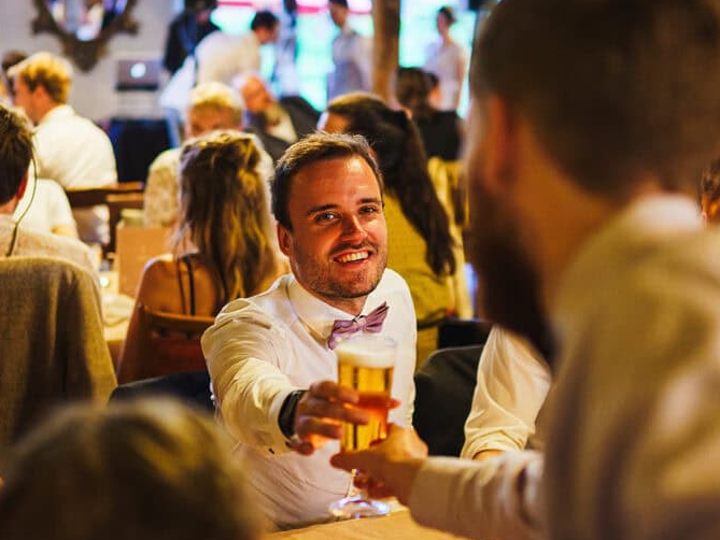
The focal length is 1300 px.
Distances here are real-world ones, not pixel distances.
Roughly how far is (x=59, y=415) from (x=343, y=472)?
1.58 m

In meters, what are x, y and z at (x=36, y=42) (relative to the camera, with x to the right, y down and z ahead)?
(-2.77, -1.95, 10.95)

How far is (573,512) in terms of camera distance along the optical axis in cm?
78

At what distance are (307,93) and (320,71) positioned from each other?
1.19 feet

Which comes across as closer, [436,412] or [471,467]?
[471,467]

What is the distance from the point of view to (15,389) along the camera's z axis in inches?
120

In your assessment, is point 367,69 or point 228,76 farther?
point 367,69

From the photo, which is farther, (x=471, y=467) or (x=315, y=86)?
(x=315, y=86)

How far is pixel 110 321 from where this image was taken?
4057 mm

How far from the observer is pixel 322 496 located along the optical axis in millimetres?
2328

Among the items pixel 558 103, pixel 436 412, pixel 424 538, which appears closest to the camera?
pixel 558 103

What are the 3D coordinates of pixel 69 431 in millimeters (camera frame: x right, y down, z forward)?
(-170, 95, 750)

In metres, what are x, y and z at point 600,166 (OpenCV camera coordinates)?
(0.16, -0.07, 0.86)

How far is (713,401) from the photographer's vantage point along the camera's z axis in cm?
69

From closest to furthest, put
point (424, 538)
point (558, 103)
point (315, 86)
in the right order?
1. point (558, 103)
2. point (424, 538)
3. point (315, 86)

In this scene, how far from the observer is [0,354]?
119 inches

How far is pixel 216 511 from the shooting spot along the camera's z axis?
2.45 ft

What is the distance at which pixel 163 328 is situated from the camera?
10.3 feet

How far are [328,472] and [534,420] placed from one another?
1.38 ft

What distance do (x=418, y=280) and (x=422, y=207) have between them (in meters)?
0.25

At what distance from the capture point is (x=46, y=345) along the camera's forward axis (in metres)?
3.05

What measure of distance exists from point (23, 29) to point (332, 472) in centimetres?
931

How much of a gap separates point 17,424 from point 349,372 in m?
1.63
